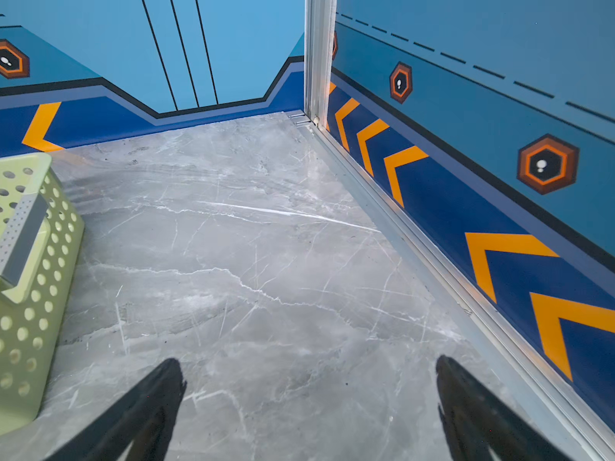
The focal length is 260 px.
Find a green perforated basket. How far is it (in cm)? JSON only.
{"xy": [14, 223], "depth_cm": 18.7}
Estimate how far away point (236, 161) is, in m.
0.398
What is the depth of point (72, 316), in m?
0.228
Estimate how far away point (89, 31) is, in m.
0.364
